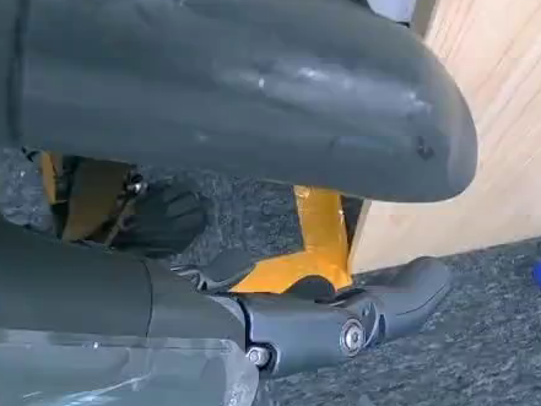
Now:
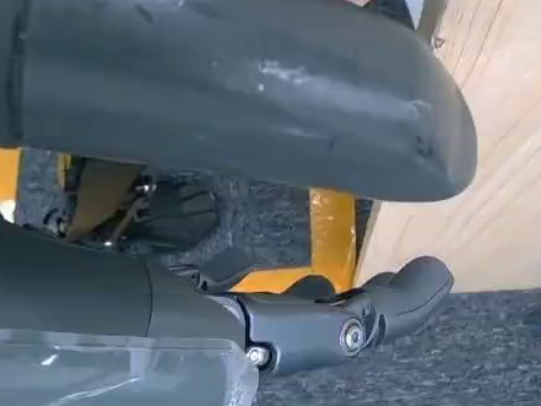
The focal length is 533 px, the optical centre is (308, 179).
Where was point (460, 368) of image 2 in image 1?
[463, 327]
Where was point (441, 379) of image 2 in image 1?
[446, 340]
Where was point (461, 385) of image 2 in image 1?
[466, 343]
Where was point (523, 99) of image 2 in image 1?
[529, 2]
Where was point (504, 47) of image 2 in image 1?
out of view
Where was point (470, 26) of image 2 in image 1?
out of view
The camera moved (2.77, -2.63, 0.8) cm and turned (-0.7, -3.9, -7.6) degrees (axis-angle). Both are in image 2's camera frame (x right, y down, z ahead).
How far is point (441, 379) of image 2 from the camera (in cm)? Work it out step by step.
Match in image 1: (446, 340)
Lens distortion: small
Without the rotation = (446, 340) rotated by (0.7, 3.9, 7.6) degrees = (462, 355)
Parallax in y = 355 − 379 = -24 px
Pixels from centre = 355 − 179 = 176 px
Depth = (focal length × move down − pixels from centre × move ahead) ÷ parallax = (533 × (-2.63) − 176 × 0.8) ÷ (-24) = (-1401.79 − 140.8) ÷ (-24) = -1542.59 ÷ (-24) = 64.3 cm
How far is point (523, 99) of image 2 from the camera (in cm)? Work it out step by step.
Match in image 1: (529, 2)
Lens distortion: small
Without the rotation = (529, 2) rotated by (0.7, 3.9, 7.6) degrees = (597, 23)
Parallax in y = 23 − 99 = -76 px
Pixels from centre = 23 − 179 = -156 px
Depth = (focal length × move down − pixels from centre × move ahead) ÷ parallax = (533 × (-2.63) − (-156) × 0.8) ÷ (-76) = (-1401.79 − (-124.8)) ÷ (-76) = -1276.99 ÷ (-76) = 16.8 cm
